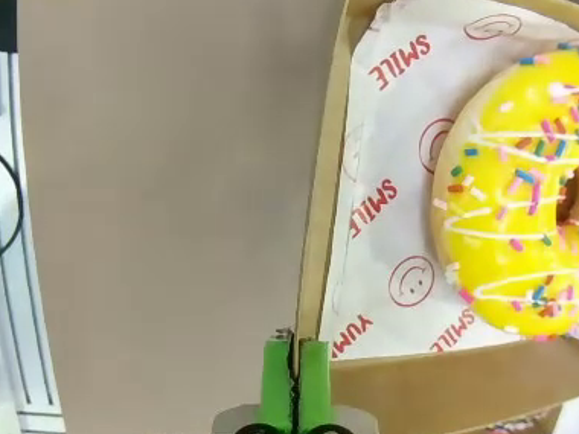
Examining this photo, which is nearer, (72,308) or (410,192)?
(410,192)

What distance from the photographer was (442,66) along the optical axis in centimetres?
16.4

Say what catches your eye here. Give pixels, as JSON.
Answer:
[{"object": "brown cardboard tray", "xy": [342, 213]}, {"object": "yellow sprinkled donut", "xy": [553, 210]}]

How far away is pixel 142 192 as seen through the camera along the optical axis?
15.63 inches

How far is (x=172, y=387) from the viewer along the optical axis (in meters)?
0.449

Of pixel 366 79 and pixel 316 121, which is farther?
pixel 316 121

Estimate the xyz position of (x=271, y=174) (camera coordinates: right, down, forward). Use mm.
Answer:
(-13, -31, 403)

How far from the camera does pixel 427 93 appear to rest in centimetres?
16.6

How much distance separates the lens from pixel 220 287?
0.425 m

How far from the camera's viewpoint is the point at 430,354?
0.679 feet

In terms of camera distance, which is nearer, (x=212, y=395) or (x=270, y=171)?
(x=270, y=171)

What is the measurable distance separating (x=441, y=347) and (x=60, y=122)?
1.003ft

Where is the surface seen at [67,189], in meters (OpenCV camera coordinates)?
(-0.165, -0.021, 0.389)

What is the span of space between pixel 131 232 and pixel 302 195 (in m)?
0.131

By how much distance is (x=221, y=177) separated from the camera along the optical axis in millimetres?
400

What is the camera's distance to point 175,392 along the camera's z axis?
0.450 metres

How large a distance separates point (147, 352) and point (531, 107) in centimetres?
37.2

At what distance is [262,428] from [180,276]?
12.73 inches
